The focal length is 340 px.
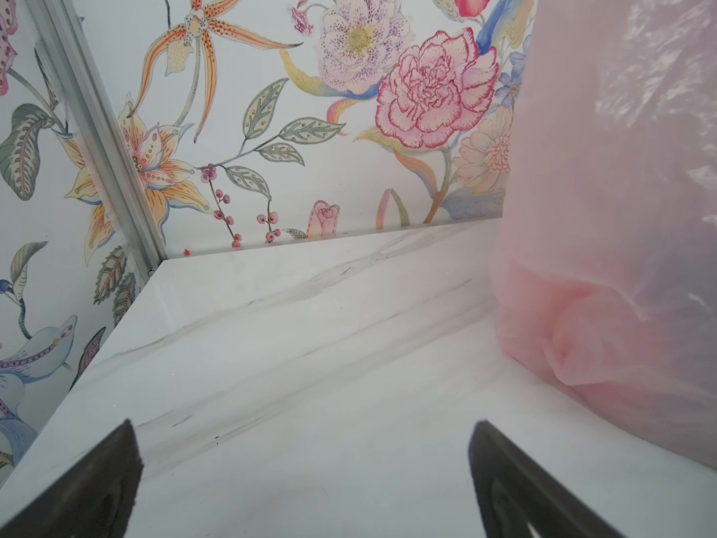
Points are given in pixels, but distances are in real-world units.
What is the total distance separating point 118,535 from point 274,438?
0.17 m

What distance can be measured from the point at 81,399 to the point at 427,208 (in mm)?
476

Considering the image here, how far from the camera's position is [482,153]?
50.4cm

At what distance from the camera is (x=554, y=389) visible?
27.3 cm

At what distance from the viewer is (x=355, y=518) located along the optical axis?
20.4 cm

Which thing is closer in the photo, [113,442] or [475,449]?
[113,442]

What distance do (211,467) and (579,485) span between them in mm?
225

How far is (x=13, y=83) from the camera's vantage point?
288 millimetres

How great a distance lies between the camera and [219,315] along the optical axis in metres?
0.36

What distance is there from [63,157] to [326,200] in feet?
1.12

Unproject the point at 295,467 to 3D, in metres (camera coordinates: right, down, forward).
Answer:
(-0.044, 0.123, 0.226)

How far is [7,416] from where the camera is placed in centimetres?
26.9

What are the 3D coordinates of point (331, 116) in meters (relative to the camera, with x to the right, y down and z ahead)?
(-0.040, -0.195, 0.451)

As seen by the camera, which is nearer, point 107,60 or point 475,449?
point 475,449

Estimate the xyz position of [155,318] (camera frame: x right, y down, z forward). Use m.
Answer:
(-0.235, 0.053, 0.358)

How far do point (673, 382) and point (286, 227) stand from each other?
432mm

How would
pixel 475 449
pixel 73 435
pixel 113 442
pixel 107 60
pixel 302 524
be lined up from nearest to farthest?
pixel 113 442 < pixel 475 449 < pixel 302 524 < pixel 73 435 < pixel 107 60

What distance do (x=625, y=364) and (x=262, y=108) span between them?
16.97 inches

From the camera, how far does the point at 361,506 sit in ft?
0.68

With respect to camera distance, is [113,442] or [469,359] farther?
[469,359]

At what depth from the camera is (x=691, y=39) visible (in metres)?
0.14

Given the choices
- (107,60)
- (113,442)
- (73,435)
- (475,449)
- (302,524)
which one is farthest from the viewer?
(107,60)

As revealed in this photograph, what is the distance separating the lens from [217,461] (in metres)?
0.23
